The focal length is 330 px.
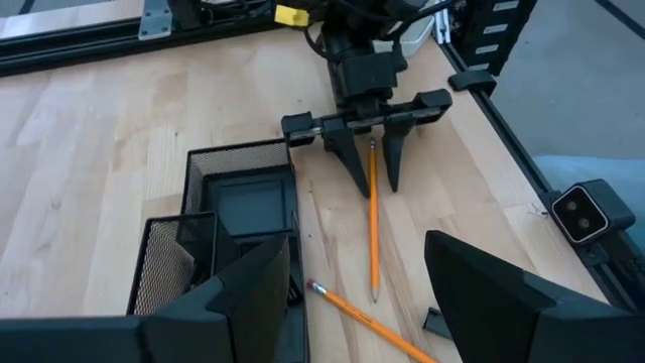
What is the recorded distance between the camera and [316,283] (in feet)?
0.983

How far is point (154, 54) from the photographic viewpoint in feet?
1.651

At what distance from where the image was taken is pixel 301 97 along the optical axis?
17.22 inches

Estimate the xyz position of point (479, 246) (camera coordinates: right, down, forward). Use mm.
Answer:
(149, 60, 314)

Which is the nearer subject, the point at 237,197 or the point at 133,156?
the point at 237,197

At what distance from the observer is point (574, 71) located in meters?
1.621

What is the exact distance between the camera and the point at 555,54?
5.560 feet

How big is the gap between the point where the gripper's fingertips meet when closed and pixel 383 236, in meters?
0.223

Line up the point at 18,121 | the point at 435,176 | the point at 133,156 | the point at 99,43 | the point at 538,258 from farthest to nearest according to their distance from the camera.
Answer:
the point at 99,43 > the point at 18,121 > the point at 133,156 > the point at 435,176 > the point at 538,258

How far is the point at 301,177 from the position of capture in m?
0.368

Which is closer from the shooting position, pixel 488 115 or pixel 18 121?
pixel 488 115

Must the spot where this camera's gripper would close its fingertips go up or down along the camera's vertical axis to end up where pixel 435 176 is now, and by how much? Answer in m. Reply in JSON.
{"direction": "up", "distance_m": 0.028}

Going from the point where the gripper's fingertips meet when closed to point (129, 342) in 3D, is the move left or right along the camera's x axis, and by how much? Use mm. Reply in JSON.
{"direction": "left", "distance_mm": 32}

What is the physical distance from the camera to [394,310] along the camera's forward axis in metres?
0.287

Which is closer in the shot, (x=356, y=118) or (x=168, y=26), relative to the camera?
(x=356, y=118)

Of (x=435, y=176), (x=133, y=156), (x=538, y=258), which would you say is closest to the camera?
(x=538, y=258)

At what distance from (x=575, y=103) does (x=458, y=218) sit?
5.296 ft

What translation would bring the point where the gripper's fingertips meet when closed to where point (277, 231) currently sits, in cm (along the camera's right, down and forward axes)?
(-5.3, 2.3, 18.5)

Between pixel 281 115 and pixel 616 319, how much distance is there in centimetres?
40.5

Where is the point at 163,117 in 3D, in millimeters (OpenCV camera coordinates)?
(-214, -89, 431)

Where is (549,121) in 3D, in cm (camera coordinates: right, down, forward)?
(100.6, -28.3, 144.8)

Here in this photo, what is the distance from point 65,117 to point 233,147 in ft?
0.932

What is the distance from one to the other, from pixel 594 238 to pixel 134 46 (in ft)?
2.075

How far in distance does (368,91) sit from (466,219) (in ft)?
0.531

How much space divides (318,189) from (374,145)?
0.270ft

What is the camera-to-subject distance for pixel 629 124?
1417 millimetres

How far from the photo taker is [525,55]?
170.2cm
